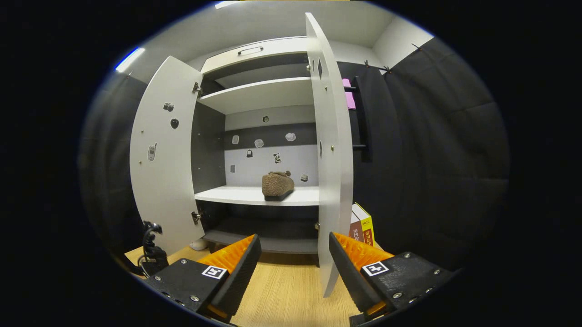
So how far away from us is the spot at (338, 170) in this picture in centimeters? Roughly is fine. Tell me briefly.
Somewhere near 16 centimetres.
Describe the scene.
A white cabinet stands with its doors wide open, and a brown, rock-like object sits on one of its shelves. Dark curtains hang around it, and something yellow and red is partly hidden behind the right door. Two orange-lined gripper jaws reach in from the bottom over a pale wood-grain surface.
The spot at (253, 142) or the shoe cabinet seen at (255, 97), which one's closer? Tell me briefly.
The nearer one is the shoe cabinet seen at (255, 97).
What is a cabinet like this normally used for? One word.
Storage
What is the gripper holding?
The gripper isn't holding anything; its jaws are open and empty.
